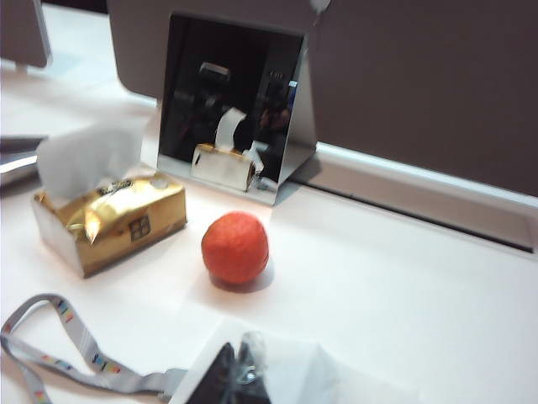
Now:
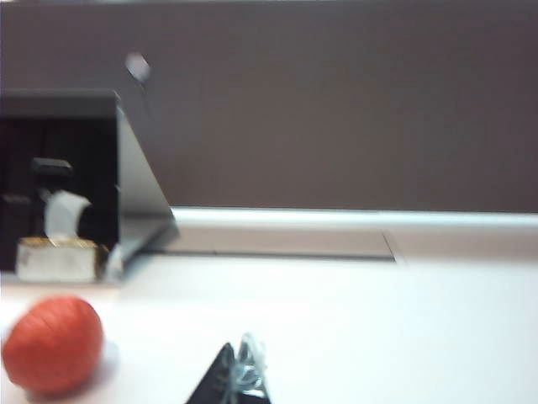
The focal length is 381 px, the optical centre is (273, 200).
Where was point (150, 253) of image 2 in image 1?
[296, 182]
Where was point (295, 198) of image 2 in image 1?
[441, 160]
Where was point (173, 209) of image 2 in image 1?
[319, 143]
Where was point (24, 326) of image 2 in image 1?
[221, 230]
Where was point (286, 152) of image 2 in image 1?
[447, 113]
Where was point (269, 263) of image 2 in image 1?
[402, 220]
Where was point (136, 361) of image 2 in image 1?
[286, 275]
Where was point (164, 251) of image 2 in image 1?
[307, 183]
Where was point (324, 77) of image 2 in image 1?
[518, 43]
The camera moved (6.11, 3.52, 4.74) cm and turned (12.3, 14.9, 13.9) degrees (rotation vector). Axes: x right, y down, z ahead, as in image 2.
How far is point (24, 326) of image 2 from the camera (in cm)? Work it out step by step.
Match in image 1: (221, 230)
Lens distortion: small
Corrected for the turn = (221, 230) rotated by (-12.3, -14.9, -13.9) degrees = (130, 346)
Shift in x = 130 - 24 = 106 px
Pixels from centre = 130 - 273 = -143 px
Depth = (focal length * move right - pixels from centre * move ahead) / shift = (381 * 6.11 - (-143) * 4.74) / 106 = (2327.91 - (-677.82)) / 106 = 3005.73 / 106 = 28.4 cm
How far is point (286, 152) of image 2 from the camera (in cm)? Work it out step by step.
Match in image 1: (447, 113)
Lens distortion: small
Corrected for the turn = (447, 113) rotated by (-12.3, -14.9, -13.9) degrees = (321, 175)
Shift in x = 321 - 286 = 35 px
Pixels from centre = 321 - 273 = 48 px
Depth = (focal length * move right - pixels from centre * move ahead) / shift = (381 * 6.11 - 48 * 4.74) / 35 = (2327.91 - 227.52) / 35 = 2100.39 / 35 = 60.0 cm
